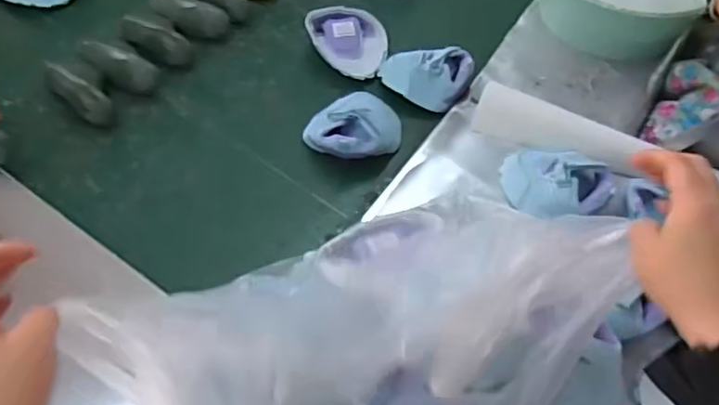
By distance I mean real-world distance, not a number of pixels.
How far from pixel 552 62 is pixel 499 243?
23.71 inches

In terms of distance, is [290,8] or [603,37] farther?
[290,8]

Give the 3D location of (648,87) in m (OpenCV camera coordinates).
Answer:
(0.467, -0.187, 0.980)

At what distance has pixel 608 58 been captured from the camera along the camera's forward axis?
0.96 metres

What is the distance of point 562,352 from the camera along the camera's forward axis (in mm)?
505

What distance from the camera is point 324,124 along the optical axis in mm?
860

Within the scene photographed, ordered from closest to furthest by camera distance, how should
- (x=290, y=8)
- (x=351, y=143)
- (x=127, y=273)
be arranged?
(x=127, y=273)
(x=351, y=143)
(x=290, y=8)

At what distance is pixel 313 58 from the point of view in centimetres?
99.5

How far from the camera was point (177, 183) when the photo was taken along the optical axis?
86.1 cm

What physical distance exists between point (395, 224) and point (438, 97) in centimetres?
29.6

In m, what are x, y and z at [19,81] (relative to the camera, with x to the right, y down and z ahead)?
(-0.509, -0.185, 0.933)

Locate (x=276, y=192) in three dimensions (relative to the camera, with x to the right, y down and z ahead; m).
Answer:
(-0.115, -0.017, 0.871)

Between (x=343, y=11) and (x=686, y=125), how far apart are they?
545 mm

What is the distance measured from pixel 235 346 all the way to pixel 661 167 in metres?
0.31

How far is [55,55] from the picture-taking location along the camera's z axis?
3.218 feet

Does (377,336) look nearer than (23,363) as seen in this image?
No

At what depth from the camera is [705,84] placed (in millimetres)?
870

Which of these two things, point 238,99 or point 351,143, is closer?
point 351,143

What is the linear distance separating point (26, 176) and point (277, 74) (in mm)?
374

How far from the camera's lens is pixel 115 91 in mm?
927

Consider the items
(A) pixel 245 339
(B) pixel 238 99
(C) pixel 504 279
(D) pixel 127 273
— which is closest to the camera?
(A) pixel 245 339

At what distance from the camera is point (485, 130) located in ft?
2.94

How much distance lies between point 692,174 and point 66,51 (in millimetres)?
932
